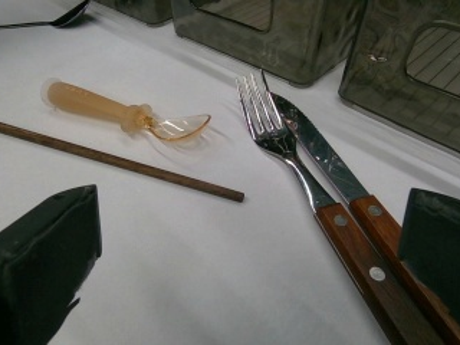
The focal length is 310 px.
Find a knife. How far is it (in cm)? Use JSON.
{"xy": [381, 226], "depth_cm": 13.7}
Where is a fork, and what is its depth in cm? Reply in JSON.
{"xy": [406, 327], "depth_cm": 11.0}
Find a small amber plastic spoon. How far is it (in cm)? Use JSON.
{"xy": [65, 97], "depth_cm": 21.4}
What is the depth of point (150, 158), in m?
0.186
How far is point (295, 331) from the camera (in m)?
0.119
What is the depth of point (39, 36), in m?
0.315
